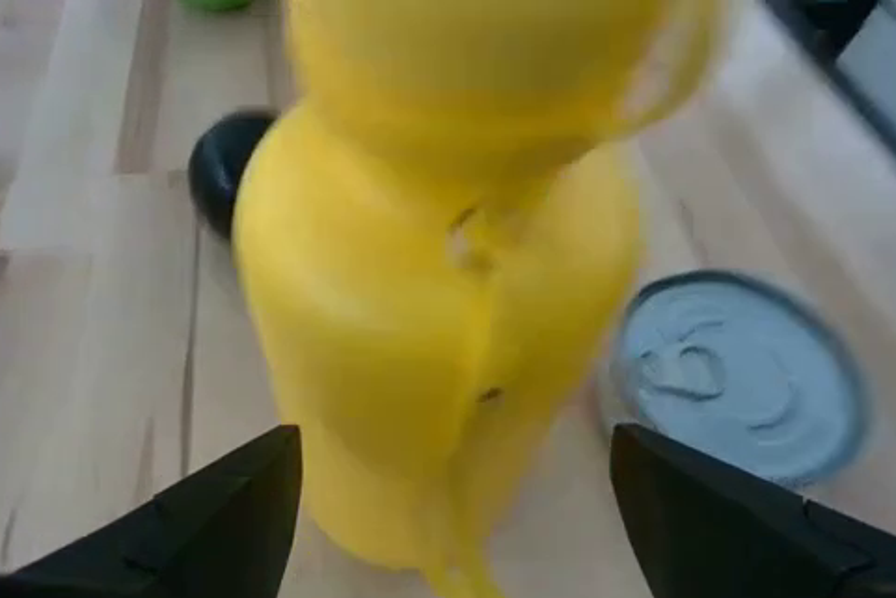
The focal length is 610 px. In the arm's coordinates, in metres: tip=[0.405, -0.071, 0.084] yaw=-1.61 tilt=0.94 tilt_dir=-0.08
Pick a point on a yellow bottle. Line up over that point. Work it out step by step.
Yellow bottle: pixel (440, 230)
Where the gripper would land: (461, 445)
Offset right in the picture ≈ -0.008 m
Offset up in the picture ≈ 0.014 m
Picture right, in the arm's axes = (cos(yaw), sin(yaw)) = (cos(-1.61), sin(-1.61)) = (-0.039, -0.999)
Picture up, in the arm's axes = (-sin(yaw), cos(yaw)) = (0.999, -0.039)
Move = offset right × picture right + offset up × picture up = -0.008 × (-0.039, -0.999) + 0.014 × (0.999, -0.039) = (0.014, 0.007) m
Target = tip + move = (0.405, -0.071) + (0.014, 0.007) = (0.419, -0.064) m
Length of the move = √(0.014² + 0.007²) = 0.016 m
Lined up already (within 0.02 m)? 0.016 < 0.02, so yes
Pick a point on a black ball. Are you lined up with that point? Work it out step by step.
Black ball: pixel (224, 149)
Where the gripper would land: (461, 445)
Offset right in the picture ≈ -0.077 m
Offset up in the picture ≈ 0.143 m
Picture right, in the arm's axes = (cos(yaw), sin(yaw)) = (cos(-1.61), sin(-1.61)) = (-0.039, -0.999)
Picture up, in the arm's axes = (-sin(yaw), cos(yaw)) = (0.999, -0.039)
Move = offset right × picture right + offset up × picture up = -0.077 × (-0.039, -0.999) + 0.143 × (0.999, -0.039) = (0.146, 0.071) m
Target = tip + move = (0.405, -0.071) + (0.146, 0.071) = (0.551, 0.000) m
Length of the move = √(0.146² + 0.071²) = 0.162 m
Lined up (within 0.02 m)? 0.162 ≥ 0.02, so no
